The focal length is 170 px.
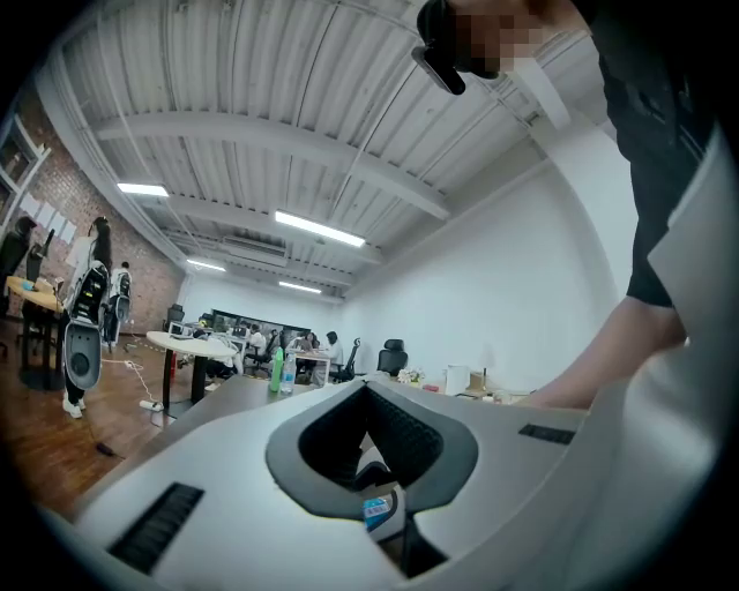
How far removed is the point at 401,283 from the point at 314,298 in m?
2.987

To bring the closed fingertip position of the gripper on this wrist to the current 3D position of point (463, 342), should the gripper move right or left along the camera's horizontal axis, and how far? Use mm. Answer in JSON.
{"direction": "right", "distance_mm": 1006}

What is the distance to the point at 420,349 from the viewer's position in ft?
7.286

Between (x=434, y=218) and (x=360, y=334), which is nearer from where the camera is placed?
(x=434, y=218)

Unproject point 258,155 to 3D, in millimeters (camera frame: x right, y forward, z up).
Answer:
(-1297, 1516, 1645)

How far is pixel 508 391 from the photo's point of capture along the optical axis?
0.985m

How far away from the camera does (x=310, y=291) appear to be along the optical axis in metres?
4.754

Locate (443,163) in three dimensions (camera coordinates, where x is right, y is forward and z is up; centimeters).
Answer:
(82.5, 154.4, 143.3)

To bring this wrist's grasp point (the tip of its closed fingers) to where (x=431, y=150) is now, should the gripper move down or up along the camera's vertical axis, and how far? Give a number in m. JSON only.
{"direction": "up", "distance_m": 1.541}

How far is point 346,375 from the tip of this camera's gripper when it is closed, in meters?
3.355

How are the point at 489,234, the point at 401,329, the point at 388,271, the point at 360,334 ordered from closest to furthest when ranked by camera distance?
1. the point at 489,234
2. the point at 401,329
3. the point at 388,271
4. the point at 360,334

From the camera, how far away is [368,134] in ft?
3.374

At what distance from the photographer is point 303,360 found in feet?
12.608

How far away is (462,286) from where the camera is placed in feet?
5.973

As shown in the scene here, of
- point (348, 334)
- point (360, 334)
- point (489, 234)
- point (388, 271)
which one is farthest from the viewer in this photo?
point (348, 334)

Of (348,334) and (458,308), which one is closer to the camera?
(458,308)

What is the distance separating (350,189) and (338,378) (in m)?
3.124

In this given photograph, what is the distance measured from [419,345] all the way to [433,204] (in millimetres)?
1787

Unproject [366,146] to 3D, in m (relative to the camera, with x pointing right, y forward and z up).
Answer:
(-0.017, 1.472, 1.533)

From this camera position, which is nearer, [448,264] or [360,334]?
[448,264]

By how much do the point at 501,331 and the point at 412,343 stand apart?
1.243 m

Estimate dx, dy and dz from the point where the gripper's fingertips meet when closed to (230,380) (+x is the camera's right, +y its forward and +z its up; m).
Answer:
(-0.723, 0.599, -0.393)

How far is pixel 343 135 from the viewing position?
1.359m

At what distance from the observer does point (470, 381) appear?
3.706ft

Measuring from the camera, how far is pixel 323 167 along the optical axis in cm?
173.9

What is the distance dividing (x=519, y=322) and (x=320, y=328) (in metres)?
4.609

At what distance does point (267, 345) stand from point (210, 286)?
2352 millimetres
